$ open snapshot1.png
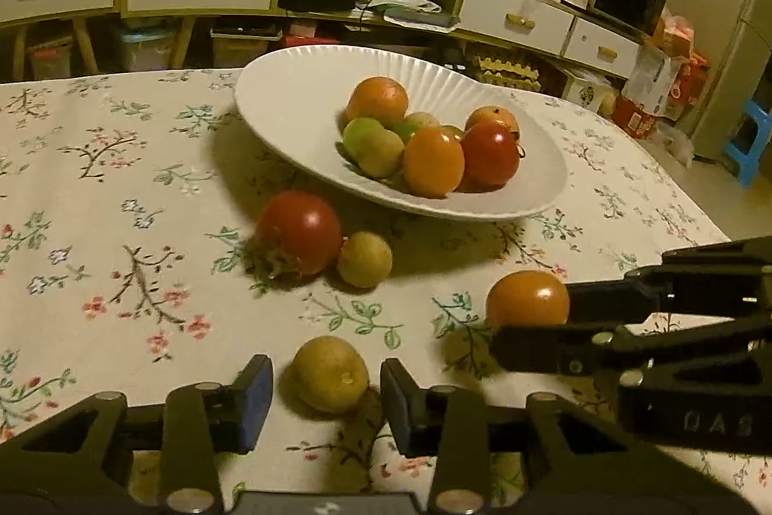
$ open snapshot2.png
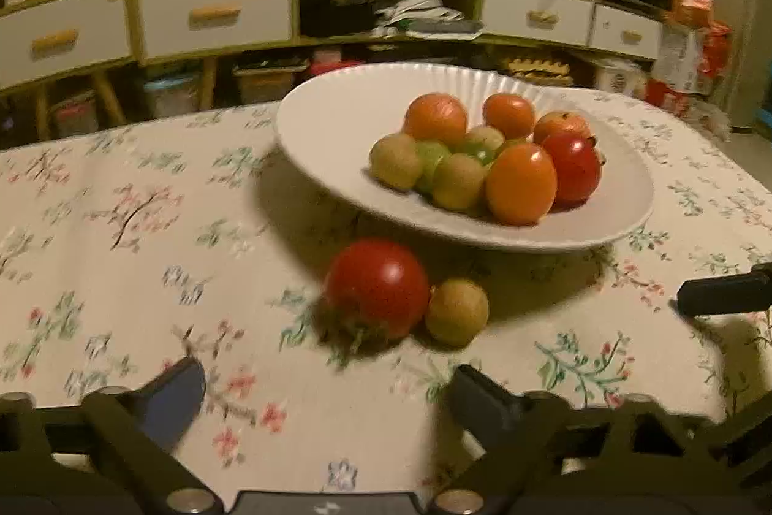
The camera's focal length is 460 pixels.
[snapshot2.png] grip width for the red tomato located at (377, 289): 38 millimetres
